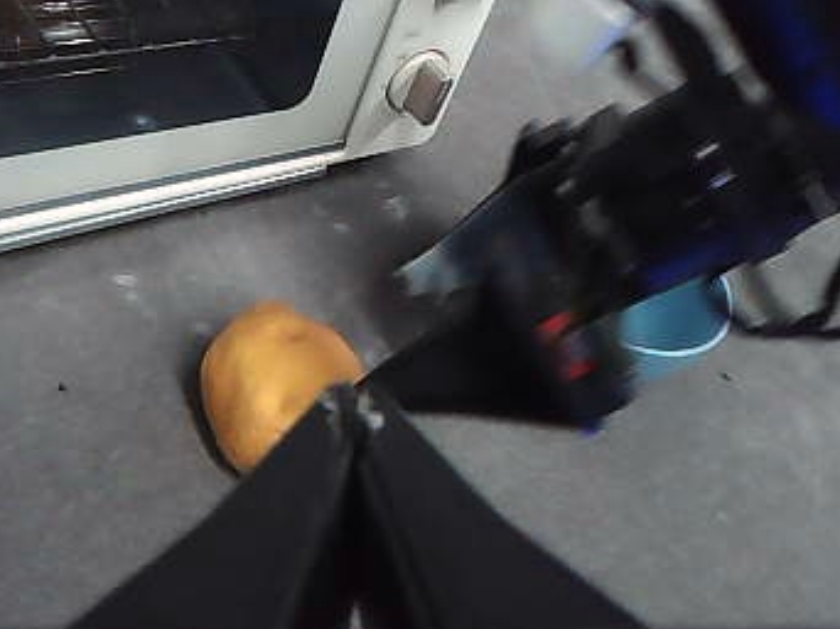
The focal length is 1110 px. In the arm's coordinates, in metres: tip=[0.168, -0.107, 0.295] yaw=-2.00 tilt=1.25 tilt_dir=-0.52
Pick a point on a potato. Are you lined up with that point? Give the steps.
Potato: at (276, 382)
Where the gripper would land, going straight down: below the image
Offset right in the image ~ 0.033 m
Offset up in the image ~ 0.219 m
Image right, in the arm's axes = (cos(yaw), sin(yaw)) = (cos(-2.00), sin(-2.00)) = (-0.416, -0.909)
Image up, in the arm's axes = (-sin(yaw), cos(yaw)) = (0.909, -0.416)
Move = offset right * image right + offset up * image up = 0.033 * (-0.416, -0.909) + 0.219 * (0.909, -0.416) = (0.185, -0.121) m
Target = tip + move = (0.168, -0.107) + (0.185, -0.121) = (0.353, -0.228) m
Length of the move = sqrt(0.185**2 + (-0.121)**2) = 0.221 m
Lined up (within 0.02 m)? 0.221 >= 0.02, so no
